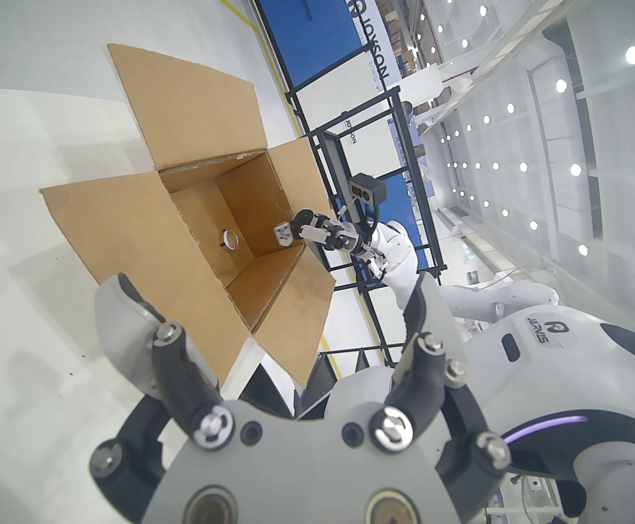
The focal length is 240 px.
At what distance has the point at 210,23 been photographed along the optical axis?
1.845m

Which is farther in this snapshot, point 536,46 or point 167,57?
point 536,46

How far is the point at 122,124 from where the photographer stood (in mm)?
384

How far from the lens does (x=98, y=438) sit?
0.861ft

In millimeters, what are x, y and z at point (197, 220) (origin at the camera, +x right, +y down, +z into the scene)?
(-218, -94, 483)

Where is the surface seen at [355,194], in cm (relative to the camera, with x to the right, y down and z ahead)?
(9.4, -13.0, 42.8)

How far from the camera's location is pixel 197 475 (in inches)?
1.95

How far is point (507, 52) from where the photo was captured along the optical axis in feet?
10.633

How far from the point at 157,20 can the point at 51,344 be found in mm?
2055

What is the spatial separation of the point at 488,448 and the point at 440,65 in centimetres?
540.3

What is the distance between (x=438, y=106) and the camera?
4.784 metres

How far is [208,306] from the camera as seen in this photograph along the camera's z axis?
0.258 m

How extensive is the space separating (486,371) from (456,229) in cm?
604.4

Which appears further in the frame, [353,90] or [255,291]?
[353,90]

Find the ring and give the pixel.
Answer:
(229, 239)

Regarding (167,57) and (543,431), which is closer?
(167,57)

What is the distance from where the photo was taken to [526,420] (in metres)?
0.330

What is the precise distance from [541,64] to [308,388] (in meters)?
5.338
